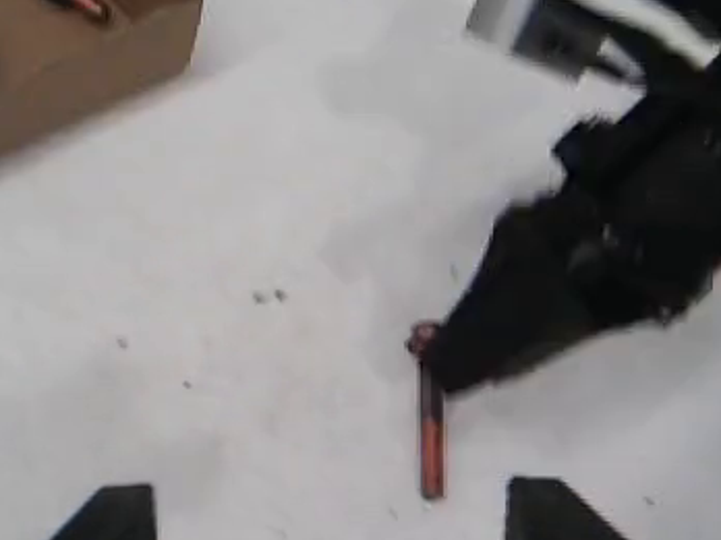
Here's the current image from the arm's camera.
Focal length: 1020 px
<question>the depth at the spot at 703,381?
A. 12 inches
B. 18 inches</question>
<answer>B</answer>
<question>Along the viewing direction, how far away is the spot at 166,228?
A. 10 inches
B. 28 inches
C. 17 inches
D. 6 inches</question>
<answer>C</answer>
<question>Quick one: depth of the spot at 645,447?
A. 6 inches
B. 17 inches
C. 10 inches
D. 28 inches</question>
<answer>B</answer>
